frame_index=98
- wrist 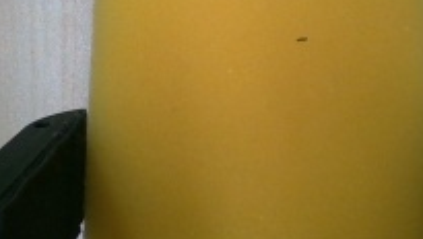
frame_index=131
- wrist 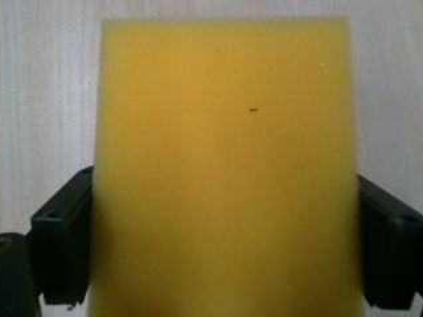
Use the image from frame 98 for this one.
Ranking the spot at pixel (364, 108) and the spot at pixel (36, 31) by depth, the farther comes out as the spot at pixel (36, 31).
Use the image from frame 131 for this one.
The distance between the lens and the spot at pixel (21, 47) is 11.4 centimetres.
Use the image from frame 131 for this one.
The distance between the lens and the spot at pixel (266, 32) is 7.1 centimetres.
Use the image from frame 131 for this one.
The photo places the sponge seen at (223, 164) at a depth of 7.0 centimetres.
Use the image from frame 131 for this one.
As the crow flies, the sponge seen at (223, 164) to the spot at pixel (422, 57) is 10.2 centimetres.
